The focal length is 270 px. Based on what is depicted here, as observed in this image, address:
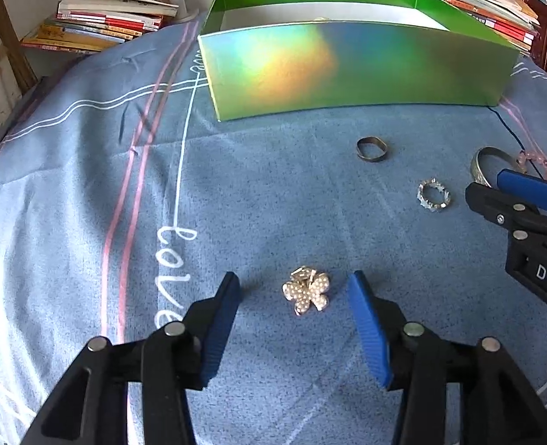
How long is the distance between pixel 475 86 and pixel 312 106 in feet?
0.508

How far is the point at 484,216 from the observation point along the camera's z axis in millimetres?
122

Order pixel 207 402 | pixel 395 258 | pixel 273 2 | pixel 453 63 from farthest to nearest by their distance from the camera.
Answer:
pixel 273 2 > pixel 453 63 > pixel 395 258 > pixel 207 402

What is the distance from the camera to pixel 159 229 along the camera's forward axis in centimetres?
15.3

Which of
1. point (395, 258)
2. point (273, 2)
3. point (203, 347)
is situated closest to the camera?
point (203, 347)

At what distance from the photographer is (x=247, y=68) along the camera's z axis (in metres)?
0.158

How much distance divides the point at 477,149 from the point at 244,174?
0.593 ft

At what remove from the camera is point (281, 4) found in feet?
0.862

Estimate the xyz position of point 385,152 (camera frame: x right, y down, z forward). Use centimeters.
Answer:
(7.3, -4.5, 16.4)

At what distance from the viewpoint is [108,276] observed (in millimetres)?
138

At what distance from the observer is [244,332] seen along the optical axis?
120 millimetres

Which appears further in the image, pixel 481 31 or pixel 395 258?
pixel 481 31

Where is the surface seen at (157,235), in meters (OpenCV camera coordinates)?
(-0.069, 0.008, 0.151)

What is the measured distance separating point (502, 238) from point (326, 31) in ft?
0.567

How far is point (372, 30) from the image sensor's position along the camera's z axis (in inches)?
5.37

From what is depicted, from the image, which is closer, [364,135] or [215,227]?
[215,227]

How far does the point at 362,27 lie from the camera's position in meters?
0.135

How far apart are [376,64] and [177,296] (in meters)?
0.195

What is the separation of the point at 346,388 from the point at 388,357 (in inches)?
1.98

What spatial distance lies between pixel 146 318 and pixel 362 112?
20.2cm

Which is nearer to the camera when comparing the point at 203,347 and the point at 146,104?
the point at 203,347

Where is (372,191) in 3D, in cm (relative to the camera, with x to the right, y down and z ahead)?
(5.9, -1.8, 15.4)

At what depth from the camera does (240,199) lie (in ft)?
0.521
